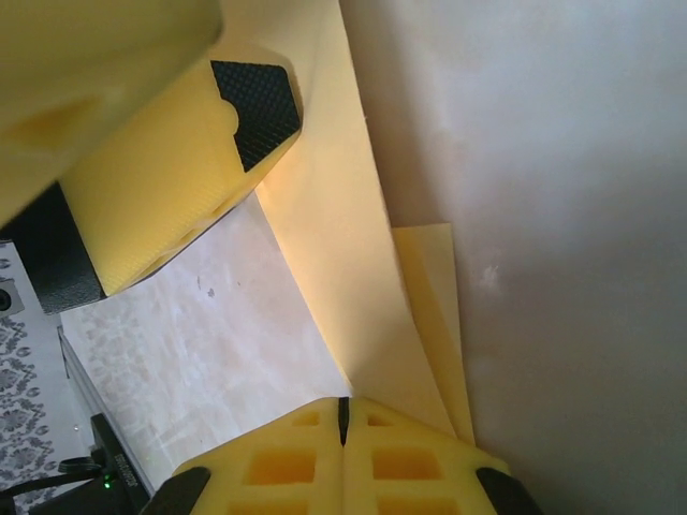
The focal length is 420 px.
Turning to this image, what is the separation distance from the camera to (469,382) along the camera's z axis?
0.072m

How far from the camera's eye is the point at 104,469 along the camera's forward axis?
1.148ft

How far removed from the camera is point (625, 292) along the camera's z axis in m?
0.051

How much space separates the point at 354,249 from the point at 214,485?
47 millimetres

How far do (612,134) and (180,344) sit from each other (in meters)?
0.176

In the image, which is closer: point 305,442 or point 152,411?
point 305,442

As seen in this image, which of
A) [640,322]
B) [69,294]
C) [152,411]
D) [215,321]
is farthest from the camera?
[152,411]

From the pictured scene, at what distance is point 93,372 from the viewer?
388 millimetres

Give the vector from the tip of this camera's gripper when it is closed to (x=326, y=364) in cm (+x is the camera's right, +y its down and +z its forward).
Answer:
(-0.5, -1.1, 0.9)

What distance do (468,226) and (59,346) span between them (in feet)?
2.103

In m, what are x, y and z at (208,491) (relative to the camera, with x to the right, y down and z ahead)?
(-0.019, 0.032, 0.059)

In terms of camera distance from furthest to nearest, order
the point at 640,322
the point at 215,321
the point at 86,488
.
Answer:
the point at 86,488 > the point at 215,321 > the point at 640,322

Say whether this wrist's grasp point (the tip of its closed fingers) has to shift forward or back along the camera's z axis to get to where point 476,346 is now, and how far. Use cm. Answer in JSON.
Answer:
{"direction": "back", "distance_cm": 2.4}

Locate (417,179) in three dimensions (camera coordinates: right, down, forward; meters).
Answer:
(0.012, -0.014, 0.072)

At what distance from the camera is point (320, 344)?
0.338 feet

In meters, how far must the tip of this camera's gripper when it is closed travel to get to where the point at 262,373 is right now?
0.044

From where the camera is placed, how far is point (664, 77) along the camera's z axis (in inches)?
1.76

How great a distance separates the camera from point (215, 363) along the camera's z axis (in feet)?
0.513

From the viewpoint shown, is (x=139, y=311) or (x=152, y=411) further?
(x=152, y=411)

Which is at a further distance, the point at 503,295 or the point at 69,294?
the point at 69,294

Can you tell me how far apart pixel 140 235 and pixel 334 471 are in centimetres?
6.1

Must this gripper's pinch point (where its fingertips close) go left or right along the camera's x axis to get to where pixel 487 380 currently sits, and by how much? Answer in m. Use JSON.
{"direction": "right", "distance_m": 0.023}

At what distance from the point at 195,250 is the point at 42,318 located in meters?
0.515

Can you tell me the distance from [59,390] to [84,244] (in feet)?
1.984

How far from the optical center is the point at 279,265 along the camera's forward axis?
0.110 metres

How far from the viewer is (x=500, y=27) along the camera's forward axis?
5.6cm

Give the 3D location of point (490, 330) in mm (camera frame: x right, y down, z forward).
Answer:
(23, 11, 67)
